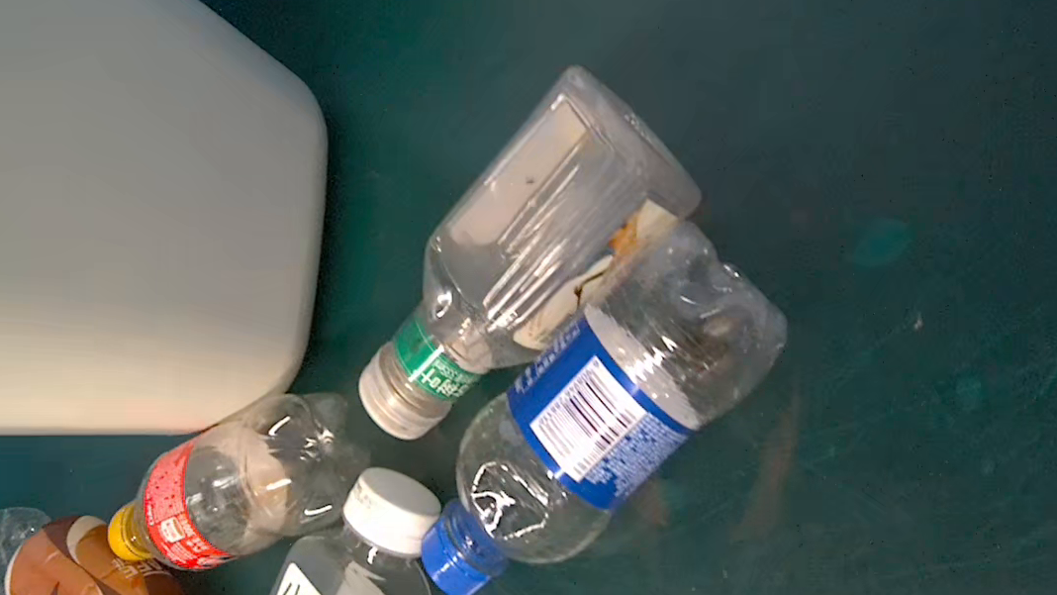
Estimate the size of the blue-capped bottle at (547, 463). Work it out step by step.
Physical span ~ 15.3 cm
Opposite edges: (432, 578), (740, 274)
Span in the image = sqrt((740 - 432)**2 + (578 - 274)**2) = 433 px
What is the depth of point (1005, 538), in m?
0.20
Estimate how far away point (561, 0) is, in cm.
32.6
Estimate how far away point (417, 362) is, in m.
0.28
